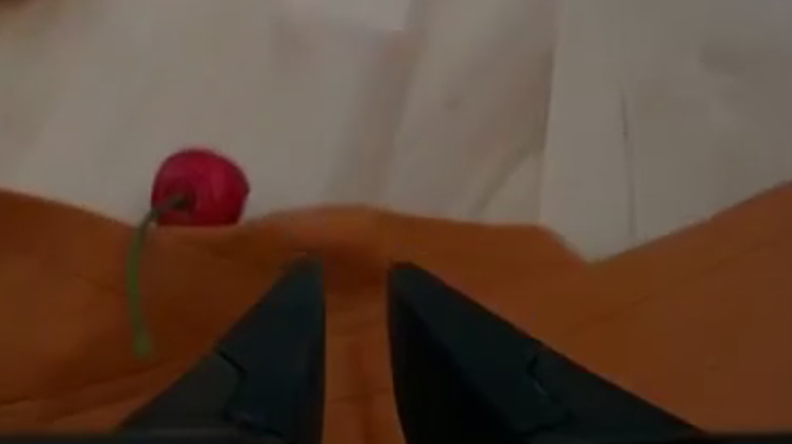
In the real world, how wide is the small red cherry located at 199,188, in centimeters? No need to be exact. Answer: ~2 centimeters
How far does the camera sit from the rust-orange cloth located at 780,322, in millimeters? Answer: ~197 millimeters
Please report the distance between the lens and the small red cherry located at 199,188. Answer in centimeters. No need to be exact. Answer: ~17 centimeters
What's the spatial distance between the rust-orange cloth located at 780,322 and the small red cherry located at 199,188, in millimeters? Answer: ~168 millimeters
